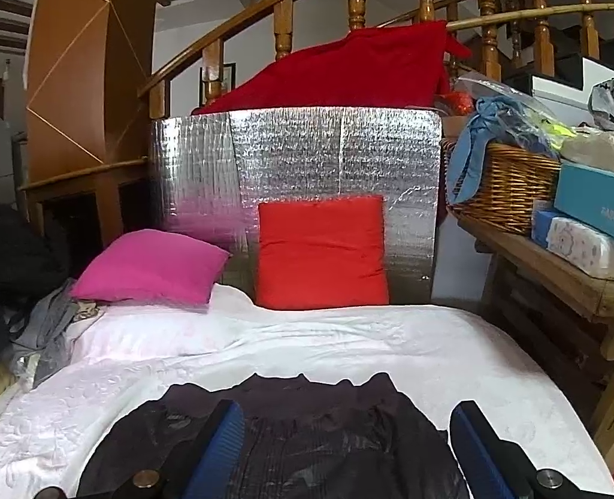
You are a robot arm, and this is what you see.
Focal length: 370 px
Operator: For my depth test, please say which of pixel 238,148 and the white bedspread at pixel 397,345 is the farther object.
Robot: Pixel 238,148.
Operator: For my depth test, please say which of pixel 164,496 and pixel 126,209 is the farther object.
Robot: Pixel 126,209.
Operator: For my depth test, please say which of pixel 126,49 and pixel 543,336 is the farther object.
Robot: Pixel 126,49.
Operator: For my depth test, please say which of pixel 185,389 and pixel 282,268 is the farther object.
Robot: Pixel 282,268.
